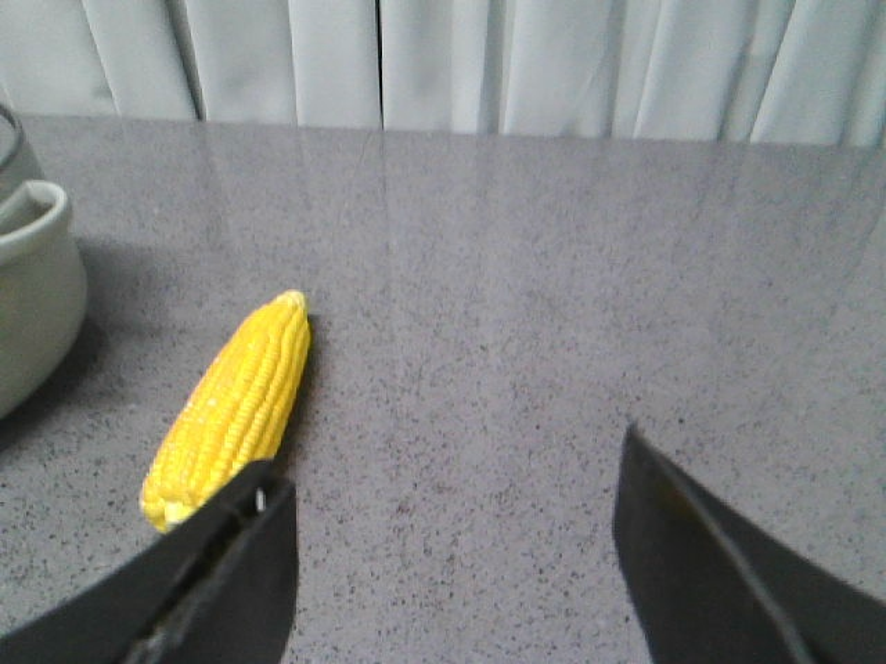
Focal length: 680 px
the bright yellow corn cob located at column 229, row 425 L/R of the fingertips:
Left.
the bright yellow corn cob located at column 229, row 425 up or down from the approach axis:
Down.
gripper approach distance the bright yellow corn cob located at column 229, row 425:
18.8 centimetres.
